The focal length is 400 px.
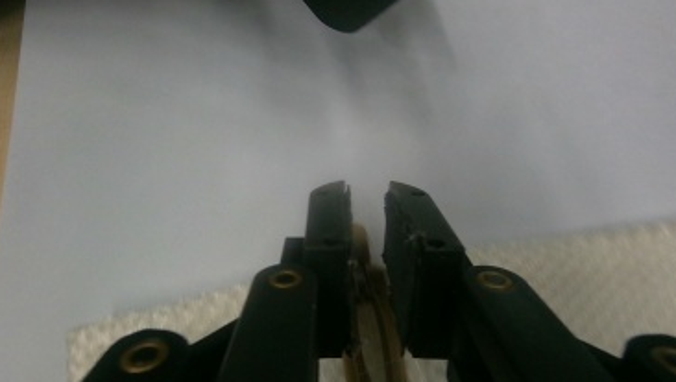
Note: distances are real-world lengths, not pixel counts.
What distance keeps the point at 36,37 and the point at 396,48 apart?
0.147 m

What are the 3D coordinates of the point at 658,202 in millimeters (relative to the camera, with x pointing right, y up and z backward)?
(106, -4, -135)

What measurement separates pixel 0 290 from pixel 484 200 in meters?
0.159

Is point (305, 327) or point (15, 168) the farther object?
point (15, 168)

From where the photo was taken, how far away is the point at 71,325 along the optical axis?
0.390 ft

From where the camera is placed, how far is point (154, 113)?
5.82 inches

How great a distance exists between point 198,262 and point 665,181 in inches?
6.20

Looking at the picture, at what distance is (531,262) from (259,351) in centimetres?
10.3

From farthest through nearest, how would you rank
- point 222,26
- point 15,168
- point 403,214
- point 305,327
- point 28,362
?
1. point 222,26
2. point 15,168
3. point 28,362
4. point 403,214
5. point 305,327

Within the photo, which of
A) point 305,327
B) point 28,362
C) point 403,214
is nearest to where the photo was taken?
point 305,327

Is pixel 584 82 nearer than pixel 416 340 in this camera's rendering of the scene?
No

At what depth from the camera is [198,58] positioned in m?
0.158

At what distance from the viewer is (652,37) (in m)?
0.161

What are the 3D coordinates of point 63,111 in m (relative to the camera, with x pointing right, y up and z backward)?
(-0.103, 0.030, -0.148)

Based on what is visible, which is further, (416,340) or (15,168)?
(15,168)

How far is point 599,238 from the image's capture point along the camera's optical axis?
129mm

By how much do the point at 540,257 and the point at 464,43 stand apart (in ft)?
0.286

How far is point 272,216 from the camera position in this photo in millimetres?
133

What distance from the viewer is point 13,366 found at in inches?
4.50

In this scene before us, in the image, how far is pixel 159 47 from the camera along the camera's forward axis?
16.0cm

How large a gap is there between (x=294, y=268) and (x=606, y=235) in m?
0.111

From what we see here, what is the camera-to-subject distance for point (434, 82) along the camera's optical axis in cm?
15.3

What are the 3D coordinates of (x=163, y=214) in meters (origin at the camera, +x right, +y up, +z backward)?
(-0.059, -0.008, -0.133)
